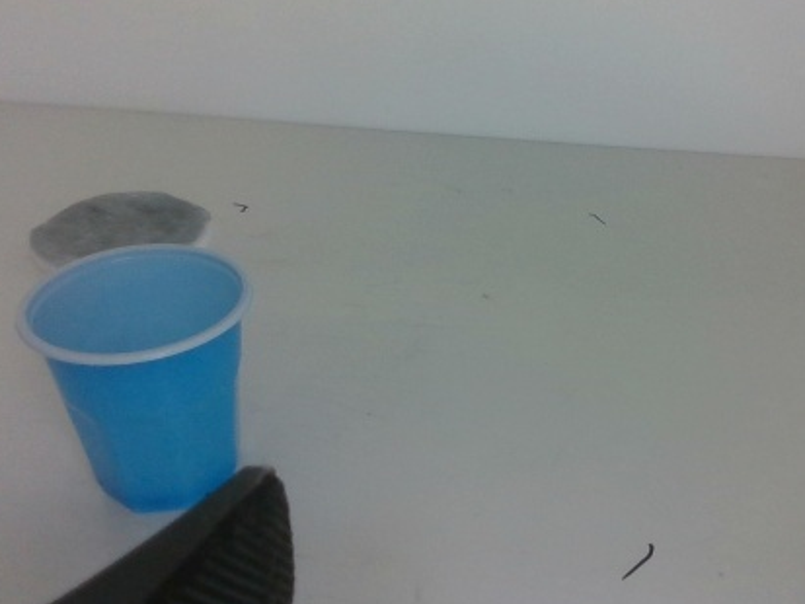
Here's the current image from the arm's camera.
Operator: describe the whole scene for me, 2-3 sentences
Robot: A blue plastic cup with a pale rim stands upright on the left side of a light surface, with a flat, roundish grey object with a white edge behind it. A dark, ridged gripper finger pokes in from the bottom left. The rest of the surface is mostly bare apart from a few short black pen-like marks, with a plain pale wall at the back.
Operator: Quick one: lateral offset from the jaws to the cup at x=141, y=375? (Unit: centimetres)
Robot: Left by 12.2 centimeters.
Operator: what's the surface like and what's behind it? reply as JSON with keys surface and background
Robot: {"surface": "flat, light grey or off-white, with a few small dark marks", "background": "plain pale wall"}
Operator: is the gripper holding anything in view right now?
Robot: No, nothing visibly held.
